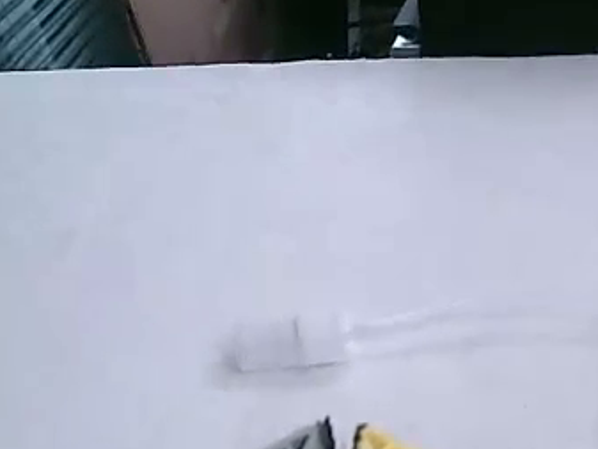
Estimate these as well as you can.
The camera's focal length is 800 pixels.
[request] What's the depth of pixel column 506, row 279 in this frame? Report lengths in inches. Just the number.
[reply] 11.2
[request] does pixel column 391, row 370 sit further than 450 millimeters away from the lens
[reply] No
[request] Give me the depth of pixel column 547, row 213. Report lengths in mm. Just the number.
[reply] 307
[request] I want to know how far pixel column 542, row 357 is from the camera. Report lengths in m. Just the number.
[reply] 0.260
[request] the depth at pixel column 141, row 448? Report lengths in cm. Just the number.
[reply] 25.3
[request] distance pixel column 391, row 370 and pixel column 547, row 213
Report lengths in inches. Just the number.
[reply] 3.7
